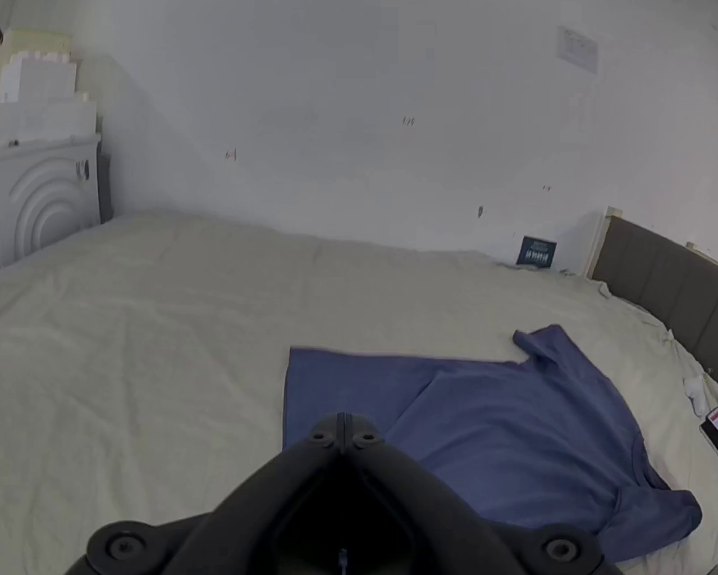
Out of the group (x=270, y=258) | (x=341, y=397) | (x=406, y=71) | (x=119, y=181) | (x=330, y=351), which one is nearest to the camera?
(x=341, y=397)

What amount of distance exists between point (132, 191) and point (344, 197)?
0.96 meters

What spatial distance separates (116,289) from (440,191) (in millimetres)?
1087

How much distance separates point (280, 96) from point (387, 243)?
27.32 inches

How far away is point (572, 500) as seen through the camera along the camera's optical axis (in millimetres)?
301

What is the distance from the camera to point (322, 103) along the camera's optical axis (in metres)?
1.02

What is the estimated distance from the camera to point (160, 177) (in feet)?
3.67

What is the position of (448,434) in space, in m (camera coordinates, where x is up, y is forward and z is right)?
(-0.201, 0.396, 0.123)

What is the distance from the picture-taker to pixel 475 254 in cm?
121.2

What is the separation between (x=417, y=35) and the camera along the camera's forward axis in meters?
0.90

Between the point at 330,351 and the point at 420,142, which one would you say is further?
the point at 420,142

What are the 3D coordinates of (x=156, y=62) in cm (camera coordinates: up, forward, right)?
(91.9, 90.7, -82.0)

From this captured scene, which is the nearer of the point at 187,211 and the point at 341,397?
the point at 341,397

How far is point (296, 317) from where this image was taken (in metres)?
0.61

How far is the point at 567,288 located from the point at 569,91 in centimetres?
80.3

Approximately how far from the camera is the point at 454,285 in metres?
0.88

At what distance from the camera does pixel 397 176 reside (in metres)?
1.13

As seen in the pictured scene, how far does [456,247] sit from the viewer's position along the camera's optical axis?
1237 millimetres

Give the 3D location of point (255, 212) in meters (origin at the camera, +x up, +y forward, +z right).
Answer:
(0.296, 1.184, -0.407)

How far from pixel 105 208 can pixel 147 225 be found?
1.647 ft

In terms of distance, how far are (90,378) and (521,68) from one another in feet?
5.02

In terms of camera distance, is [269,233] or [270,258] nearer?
[270,258]

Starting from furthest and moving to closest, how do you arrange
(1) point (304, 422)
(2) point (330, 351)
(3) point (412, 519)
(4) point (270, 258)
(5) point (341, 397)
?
(4) point (270, 258) → (2) point (330, 351) → (5) point (341, 397) → (1) point (304, 422) → (3) point (412, 519)
